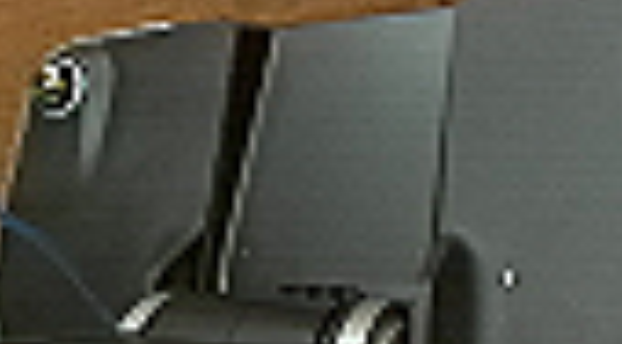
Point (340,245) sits 50.6 centimeters from the camera.
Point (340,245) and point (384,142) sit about 8.8 centimeters from each other.
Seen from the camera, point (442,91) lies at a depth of 51.1 centimeters.
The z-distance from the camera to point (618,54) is 42.3 centimeters.
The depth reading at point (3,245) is 63.7 centimeters.
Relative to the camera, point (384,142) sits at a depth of 52.1 centimeters.
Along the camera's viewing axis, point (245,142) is 57.2 centimeters out.
